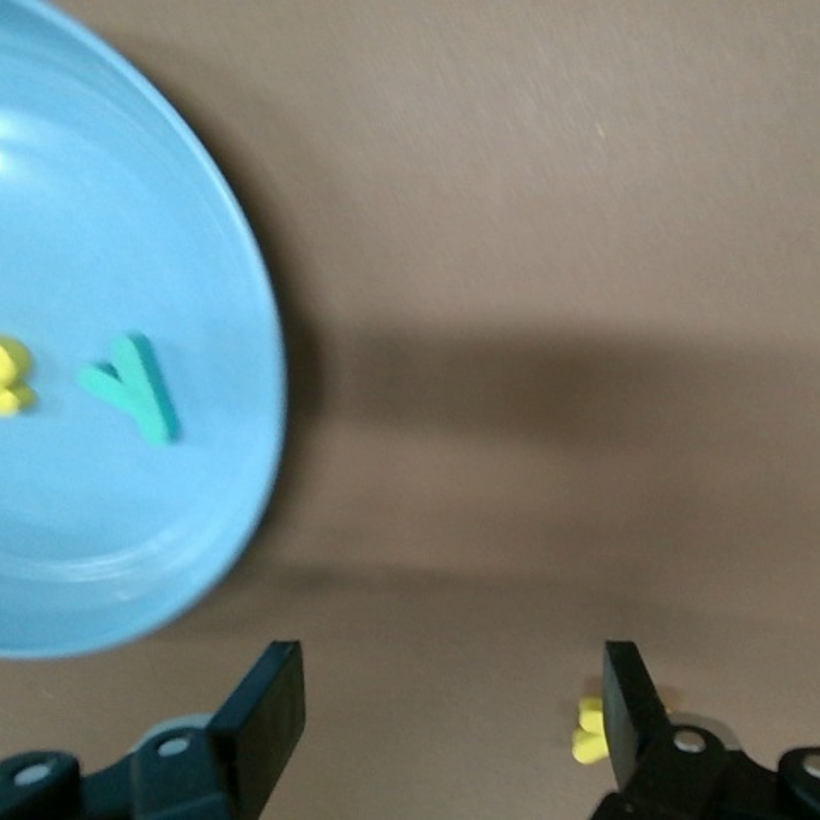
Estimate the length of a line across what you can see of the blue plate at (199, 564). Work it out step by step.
Physical size ≈ 16.9 cm
Opposite edges: (114, 52), (114, 644)
Size in the image = 644 - 52 = 592 px
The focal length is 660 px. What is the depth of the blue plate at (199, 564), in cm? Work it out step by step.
Distance from the camera = focal length × physical size / size in the image = 660 × 16.9 / 592 = 18.8 cm
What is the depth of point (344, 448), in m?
0.210
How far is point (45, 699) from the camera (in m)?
0.247
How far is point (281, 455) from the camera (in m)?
0.213
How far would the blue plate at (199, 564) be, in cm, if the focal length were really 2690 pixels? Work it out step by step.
Distance from the camera = focal length × physical size / size in the image = 2690 × 16.9 / 592 = 76.8 cm
